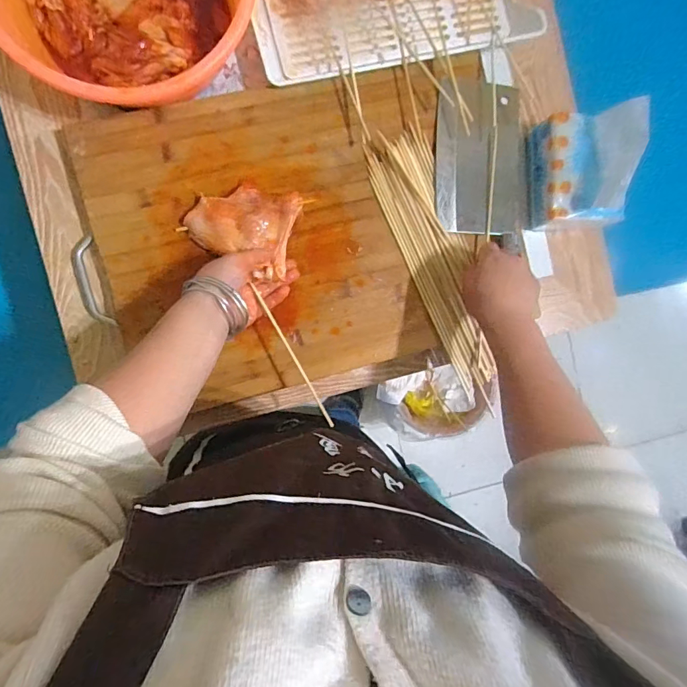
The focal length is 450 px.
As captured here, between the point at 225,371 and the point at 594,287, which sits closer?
the point at 225,371

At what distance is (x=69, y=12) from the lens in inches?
18.41

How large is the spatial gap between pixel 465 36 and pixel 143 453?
0.607 meters

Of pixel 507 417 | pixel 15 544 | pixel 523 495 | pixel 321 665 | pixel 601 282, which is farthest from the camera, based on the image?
pixel 601 282

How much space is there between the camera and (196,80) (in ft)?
1.457

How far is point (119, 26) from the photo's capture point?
49.0cm

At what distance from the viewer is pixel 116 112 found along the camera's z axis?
0.504m

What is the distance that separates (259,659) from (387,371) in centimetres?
43.2

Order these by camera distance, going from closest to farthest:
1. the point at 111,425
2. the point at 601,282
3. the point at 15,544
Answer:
1. the point at 15,544
2. the point at 111,425
3. the point at 601,282

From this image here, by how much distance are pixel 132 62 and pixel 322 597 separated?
1.787 ft

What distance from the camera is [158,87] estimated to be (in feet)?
1.428

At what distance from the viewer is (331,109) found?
1.717 feet

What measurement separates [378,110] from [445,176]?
0.111 metres

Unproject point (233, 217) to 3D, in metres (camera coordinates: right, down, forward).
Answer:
(-0.120, -0.136, 0.485)

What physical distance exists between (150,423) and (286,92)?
0.399 meters

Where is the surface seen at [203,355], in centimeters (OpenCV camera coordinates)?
(-12.7, 1.1, 40.4)

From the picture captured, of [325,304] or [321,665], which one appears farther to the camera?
[325,304]

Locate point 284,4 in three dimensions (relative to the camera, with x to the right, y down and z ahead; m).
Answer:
(-0.071, -0.408, 0.540)

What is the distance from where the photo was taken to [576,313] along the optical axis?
2.024ft

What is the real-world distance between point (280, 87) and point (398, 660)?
1.789 ft

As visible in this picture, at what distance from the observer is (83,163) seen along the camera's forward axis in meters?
0.487

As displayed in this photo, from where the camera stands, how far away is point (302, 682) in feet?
0.532

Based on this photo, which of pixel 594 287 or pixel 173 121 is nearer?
pixel 173 121
